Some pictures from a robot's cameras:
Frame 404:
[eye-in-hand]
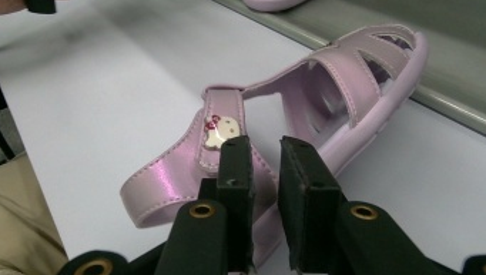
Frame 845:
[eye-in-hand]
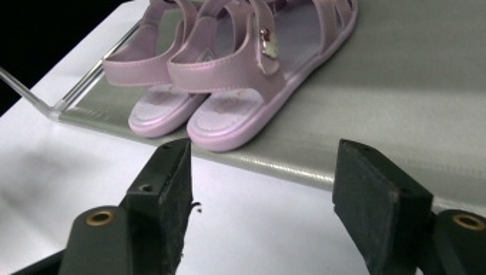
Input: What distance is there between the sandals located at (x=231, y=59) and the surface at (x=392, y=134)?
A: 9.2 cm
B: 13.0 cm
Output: A
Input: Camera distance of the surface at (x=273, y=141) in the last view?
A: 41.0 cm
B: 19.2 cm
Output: B
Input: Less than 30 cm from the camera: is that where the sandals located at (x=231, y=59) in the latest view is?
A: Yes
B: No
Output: A
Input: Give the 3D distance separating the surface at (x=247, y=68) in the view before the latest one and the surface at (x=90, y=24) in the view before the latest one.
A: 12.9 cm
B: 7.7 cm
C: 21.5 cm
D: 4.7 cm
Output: C
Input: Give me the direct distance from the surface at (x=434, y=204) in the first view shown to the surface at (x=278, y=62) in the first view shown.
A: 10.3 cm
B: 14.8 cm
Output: B
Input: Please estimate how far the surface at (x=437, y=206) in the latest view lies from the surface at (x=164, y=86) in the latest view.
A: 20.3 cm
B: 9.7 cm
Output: A
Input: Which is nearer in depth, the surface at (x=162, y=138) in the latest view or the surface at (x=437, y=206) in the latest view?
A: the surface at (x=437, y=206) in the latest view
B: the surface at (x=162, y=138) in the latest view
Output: A
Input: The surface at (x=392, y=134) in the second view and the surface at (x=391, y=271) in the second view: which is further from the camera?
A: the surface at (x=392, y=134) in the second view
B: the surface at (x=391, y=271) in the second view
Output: A
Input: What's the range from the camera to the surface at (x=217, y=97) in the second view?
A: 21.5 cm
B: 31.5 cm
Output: A
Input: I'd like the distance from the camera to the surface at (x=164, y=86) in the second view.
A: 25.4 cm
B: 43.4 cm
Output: A
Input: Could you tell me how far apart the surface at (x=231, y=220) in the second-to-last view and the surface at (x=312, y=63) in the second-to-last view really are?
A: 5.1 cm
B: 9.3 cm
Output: B
